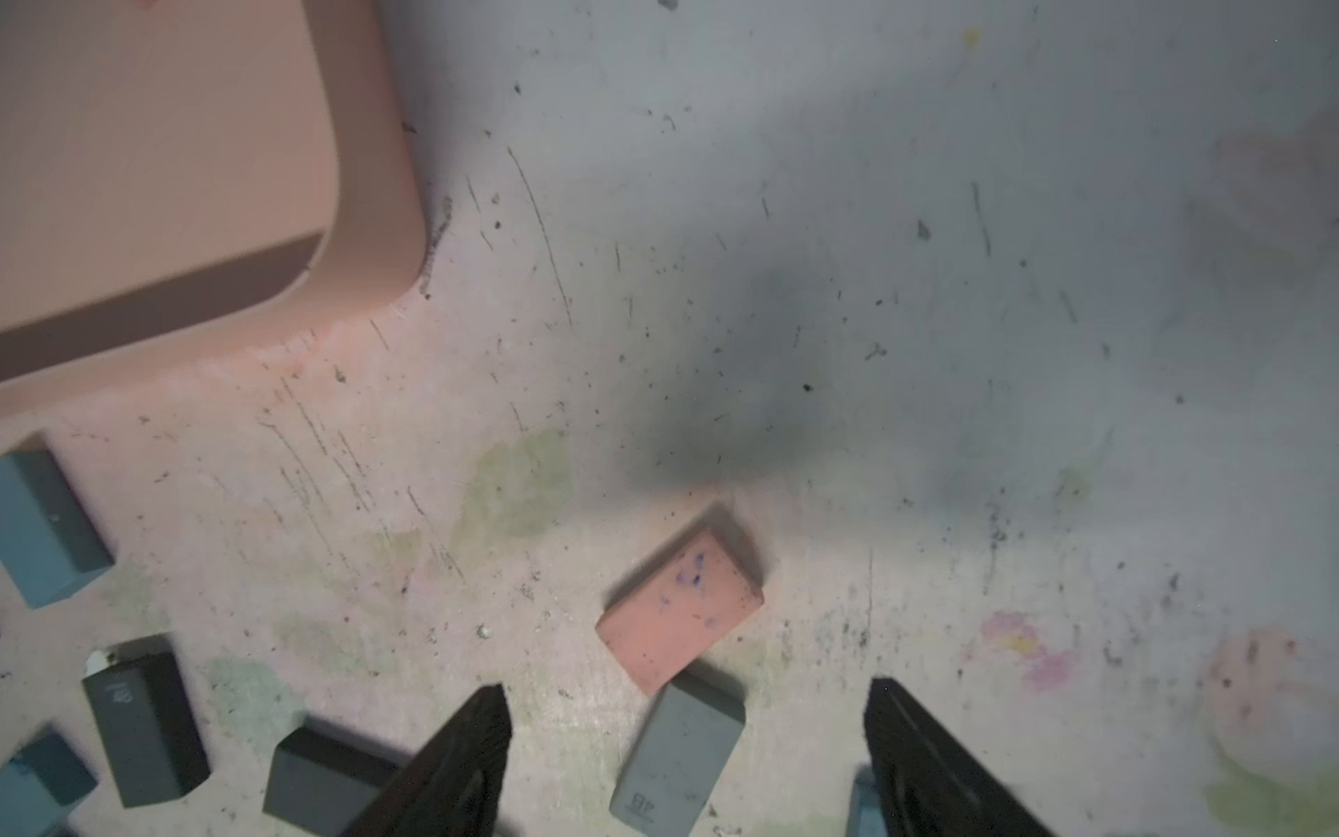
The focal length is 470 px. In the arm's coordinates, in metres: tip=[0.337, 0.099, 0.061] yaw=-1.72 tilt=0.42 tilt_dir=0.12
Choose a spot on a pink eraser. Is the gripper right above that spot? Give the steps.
Pink eraser: at (681, 605)
Going straight down, the gripper lands at: (692, 613)
Error right in the picture ~ -0.003 m
Error up in the picture ~ 0.002 m
Picture right, in the arm's axes = (cos(yaw), sin(yaw)) = (cos(-1.72), sin(-1.72)) = (-0.149, -0.989)
Picture up, in the arm's axes = (-sin(yaw), cos(yaw)) = (0.989, -0.149)
Move = error right * picture right + error up * picture up = -0.003 * (-0.149, -0.989) + 0.002 * (0.989, -0.149) = (0.002, 0.003) m
Goal = tip + move = (0.337, 0.099) + (0.002, 0.003) = (0.339, 0.102) m
Length of the move = sqrt(0.002**2 + 0.003**2) = 0.004 m
Lined up (within 0.02 m)? 0.004 < 0.02, so yes
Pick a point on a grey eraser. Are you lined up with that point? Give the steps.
Grey eraser: at (677, 757)
Going straight down, the gripper lands at: (692, 613)
Error right in the picture ~ -0.004 m
Error up in the picture ~ -0.044 m
Picture right, in the arm's axes = (cos(yaw), sin(yaw)) = (cos(-1.72), sin(-1.72)) = (-0.149, -0.989)
Picture up, in the arm's axes = (-sin(yaw), cos(yaw)) = (0.989, -0.149)
Move = error right * picture right + error up * picture up = -0.004 * (-0.149, -0.989) + (-0.044) * (0.989, -0.149) = (-0.043, 0.011) m
Goal = tip + move = (0.337, 0.099) + (-0.043, 0.011) = (0.294, 0.110) m
Length of the move = sqrt((-0.043)**2 + 0.011**2) = 0.044 m
Lined up (within 0.02 m)? 0.044 >= 0.02, so no
